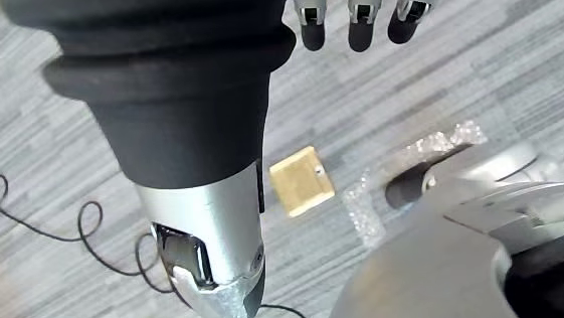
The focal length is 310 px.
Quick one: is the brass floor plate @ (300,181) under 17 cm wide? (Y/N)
Y
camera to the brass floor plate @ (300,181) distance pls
Close to 25.8 in.
